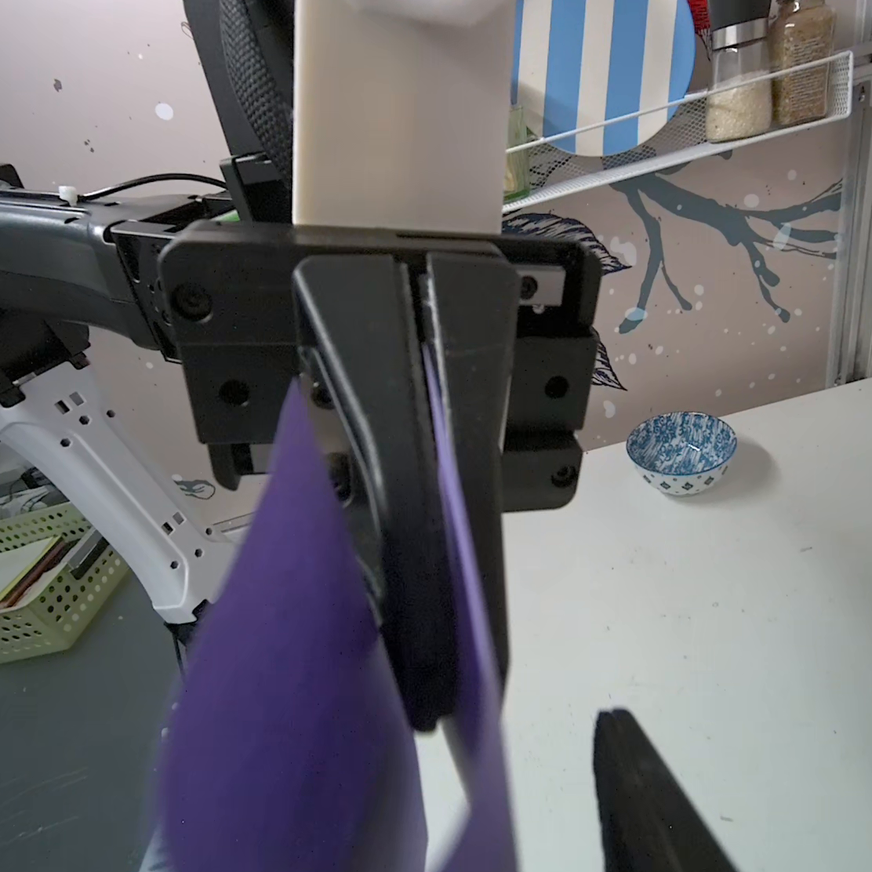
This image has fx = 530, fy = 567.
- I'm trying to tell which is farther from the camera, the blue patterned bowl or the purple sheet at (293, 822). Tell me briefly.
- The blue patterned bowl, by depth.
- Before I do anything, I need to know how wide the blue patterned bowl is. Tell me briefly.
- Best guess: 11.6 centimetres.
